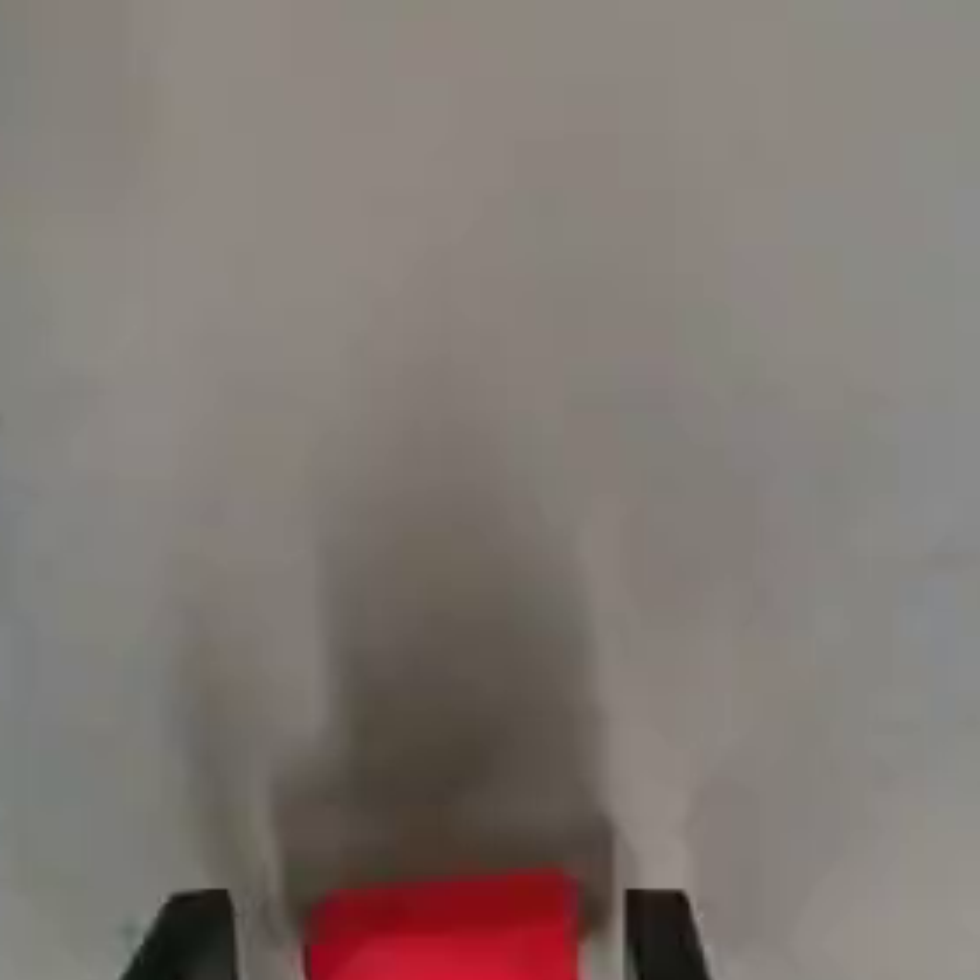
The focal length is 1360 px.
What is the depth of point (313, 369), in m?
0.156
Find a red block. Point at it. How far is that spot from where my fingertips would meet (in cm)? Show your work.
Where the fingertips would meet: at (437, 949), depth ≈ 15.6 cm
Red block: at (456, 943), depth ≈ 15.8 cm
Ahead = object depth - fingertip depth = 15.8 - 15.6 = 0.2 cm
Right of the fingertips ≈ 0.2 cm
Down from the fingertips ≈ 0.0 cm
Straight-line distance = √(ahead² + right² + down²) = √(0.2² + 0.2² + 0.0²) = 0.3 cm
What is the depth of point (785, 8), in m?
0.147
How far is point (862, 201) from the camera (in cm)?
15.1
